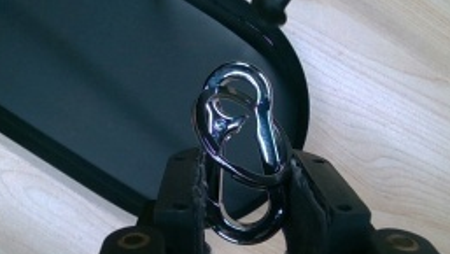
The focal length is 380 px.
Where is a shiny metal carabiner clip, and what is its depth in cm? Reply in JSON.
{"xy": [275, 146], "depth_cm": 9.9}
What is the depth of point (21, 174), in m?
0.27
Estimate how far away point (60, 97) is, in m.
0.26
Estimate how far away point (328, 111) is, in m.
0.27
